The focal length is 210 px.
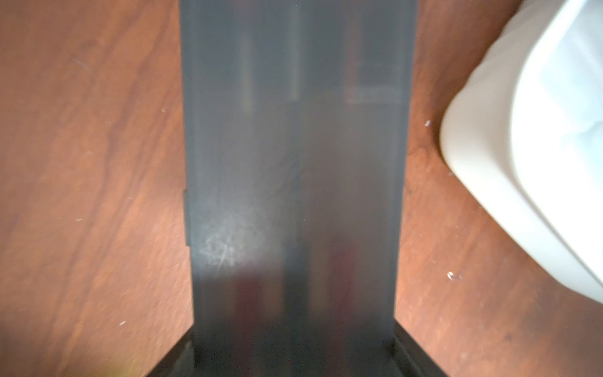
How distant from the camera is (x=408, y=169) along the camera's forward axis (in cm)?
18.4

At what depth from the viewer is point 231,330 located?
0.206 ft

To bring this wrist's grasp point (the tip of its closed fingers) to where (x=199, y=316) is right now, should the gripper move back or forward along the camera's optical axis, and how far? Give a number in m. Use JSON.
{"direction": "back", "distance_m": 0.032}

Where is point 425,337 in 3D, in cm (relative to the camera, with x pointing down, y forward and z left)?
(12.9, 20.3, -12.4)

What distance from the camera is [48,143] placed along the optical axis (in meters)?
0.148

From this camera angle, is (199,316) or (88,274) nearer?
(199,316)

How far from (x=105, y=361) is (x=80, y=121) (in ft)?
0.572

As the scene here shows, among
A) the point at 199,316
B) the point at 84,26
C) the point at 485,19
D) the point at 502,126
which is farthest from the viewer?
the point at 485,19

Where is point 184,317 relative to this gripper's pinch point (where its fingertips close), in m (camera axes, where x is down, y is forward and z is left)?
(0.044, 0.079, 0.093)

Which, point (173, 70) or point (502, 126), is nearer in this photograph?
point (502, 126)

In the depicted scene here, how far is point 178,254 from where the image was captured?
168 mm

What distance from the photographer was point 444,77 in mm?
180

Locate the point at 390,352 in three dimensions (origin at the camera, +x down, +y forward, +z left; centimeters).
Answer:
(4.6, 6.6, -2.9)

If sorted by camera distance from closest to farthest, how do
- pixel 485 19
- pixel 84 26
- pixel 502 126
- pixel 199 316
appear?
pixel 199 316, pixel 502 126, pixel 84 26, pixel 485 19

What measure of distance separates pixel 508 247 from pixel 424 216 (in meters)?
0.096

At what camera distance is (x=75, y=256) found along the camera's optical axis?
0.522ft

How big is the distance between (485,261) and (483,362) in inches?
3.93

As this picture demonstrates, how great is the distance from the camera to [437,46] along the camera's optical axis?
177 millimetres

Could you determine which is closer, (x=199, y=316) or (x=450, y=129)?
(x=199, y=316)

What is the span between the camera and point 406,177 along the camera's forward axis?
18.5cm

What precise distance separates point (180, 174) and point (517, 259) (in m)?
0.318

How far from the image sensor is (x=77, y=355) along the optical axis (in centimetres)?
16.5

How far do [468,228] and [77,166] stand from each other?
0.326 metres

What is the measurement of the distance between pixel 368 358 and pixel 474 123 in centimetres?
15.1

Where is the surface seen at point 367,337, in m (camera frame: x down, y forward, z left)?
(0.042, 0.066, -0.022)

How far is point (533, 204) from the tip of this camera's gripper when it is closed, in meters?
0.141

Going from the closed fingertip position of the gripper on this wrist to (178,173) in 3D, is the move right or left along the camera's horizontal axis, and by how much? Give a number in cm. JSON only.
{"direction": "left", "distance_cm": 9.1}
